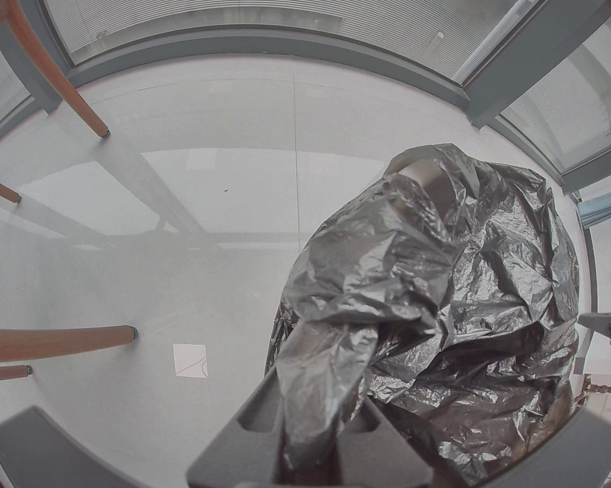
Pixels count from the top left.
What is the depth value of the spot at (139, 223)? 10.3 inches.
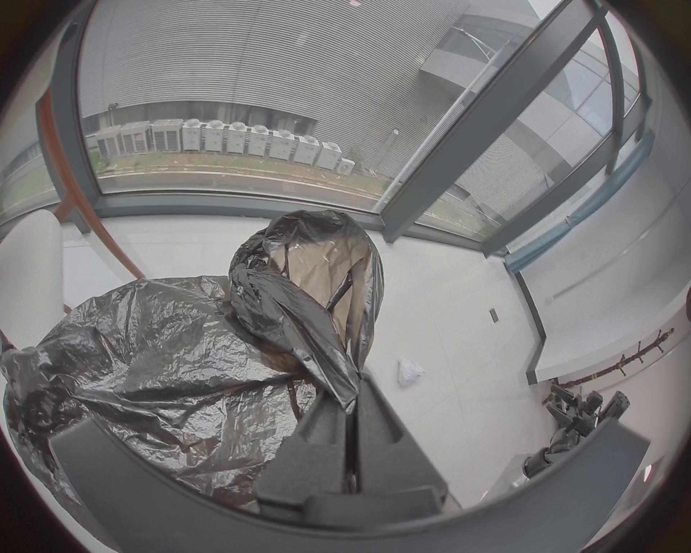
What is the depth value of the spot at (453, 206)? 41.8 inches.
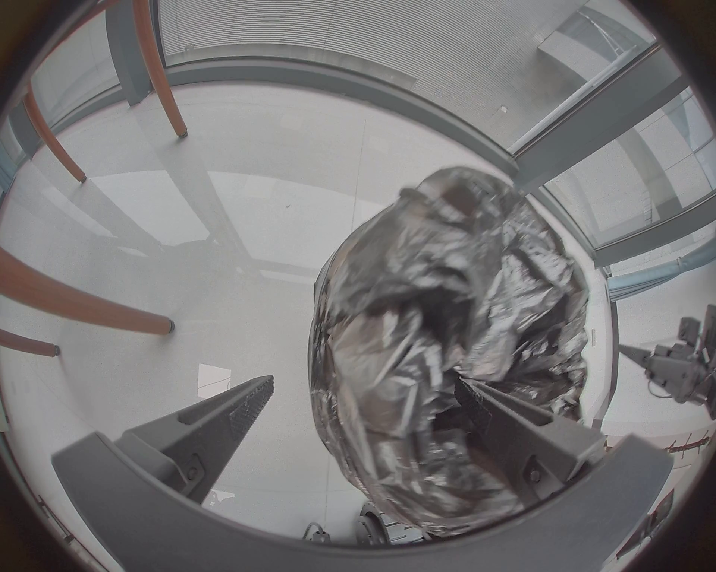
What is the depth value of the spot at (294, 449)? 9.1 inches.
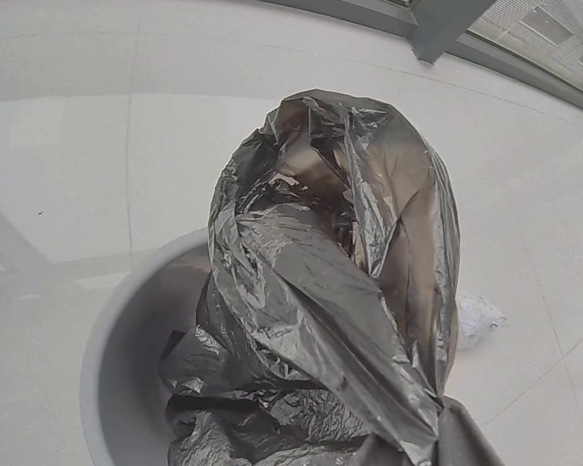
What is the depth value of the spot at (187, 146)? 19.3 inches.
